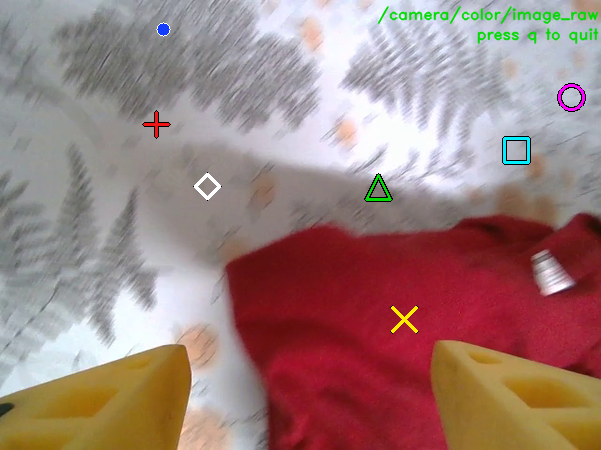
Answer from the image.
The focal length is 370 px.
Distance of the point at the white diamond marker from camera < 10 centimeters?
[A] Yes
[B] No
[B]
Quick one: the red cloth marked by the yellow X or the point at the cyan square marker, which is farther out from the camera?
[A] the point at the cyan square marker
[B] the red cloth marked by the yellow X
[A]
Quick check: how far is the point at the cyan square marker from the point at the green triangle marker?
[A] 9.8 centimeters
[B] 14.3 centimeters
[B]
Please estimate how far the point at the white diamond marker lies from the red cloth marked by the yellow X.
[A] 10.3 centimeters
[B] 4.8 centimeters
[A]
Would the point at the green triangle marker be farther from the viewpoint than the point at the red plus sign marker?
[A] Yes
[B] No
[A]
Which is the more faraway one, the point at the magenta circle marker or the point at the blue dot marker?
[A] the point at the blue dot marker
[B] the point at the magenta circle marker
[B]
